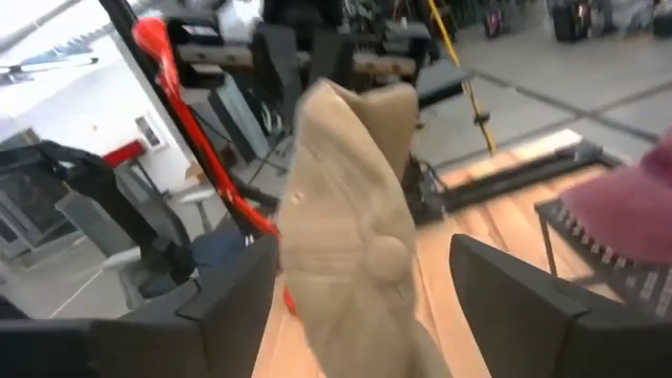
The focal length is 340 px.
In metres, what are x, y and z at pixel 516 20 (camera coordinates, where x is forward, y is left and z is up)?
(5.765, -3.146, 2.925)

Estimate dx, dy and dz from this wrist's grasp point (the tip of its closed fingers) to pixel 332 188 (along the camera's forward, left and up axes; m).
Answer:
(0.021, 0.011, 0.020)

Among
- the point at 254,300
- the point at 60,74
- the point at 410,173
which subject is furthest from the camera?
the point at 60,74

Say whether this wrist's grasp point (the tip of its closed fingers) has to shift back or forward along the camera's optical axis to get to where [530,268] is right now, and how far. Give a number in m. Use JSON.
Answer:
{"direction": "back", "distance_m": 0.027}

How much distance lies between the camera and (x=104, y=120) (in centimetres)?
505.9

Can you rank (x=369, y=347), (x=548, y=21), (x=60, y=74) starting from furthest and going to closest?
(x=548, y=21)
(x=60, y=74)
(x=369, y=347)

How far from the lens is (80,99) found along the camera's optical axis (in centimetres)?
487.0

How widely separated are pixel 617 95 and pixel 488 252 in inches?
140.84

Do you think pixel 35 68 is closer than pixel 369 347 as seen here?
No

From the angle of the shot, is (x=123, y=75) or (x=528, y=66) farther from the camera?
(x=123, y=75)

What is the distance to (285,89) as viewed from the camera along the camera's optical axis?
0.691 feet

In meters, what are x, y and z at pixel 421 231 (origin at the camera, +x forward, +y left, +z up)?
(0.714, -0.187, -0.084)

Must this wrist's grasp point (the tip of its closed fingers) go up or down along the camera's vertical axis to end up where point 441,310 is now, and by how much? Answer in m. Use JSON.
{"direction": "down", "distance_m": 0.163}

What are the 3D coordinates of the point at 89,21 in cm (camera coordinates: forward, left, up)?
(463.1, 333.2, 233.7)

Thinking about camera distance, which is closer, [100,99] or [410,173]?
[410,173]

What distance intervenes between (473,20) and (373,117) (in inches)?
284.52

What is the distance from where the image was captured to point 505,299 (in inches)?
3.04

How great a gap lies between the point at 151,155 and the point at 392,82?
5965 mm

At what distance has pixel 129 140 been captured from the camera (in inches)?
206.89

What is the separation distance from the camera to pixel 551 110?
3007 millimetres

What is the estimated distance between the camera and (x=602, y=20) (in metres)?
4.197

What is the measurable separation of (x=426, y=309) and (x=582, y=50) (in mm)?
4812

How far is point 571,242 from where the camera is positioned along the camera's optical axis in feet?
1.168

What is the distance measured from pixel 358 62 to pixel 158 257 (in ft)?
2.539

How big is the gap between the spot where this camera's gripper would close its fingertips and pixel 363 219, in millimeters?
17

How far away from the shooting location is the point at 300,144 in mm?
137

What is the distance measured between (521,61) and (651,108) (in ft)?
8.538
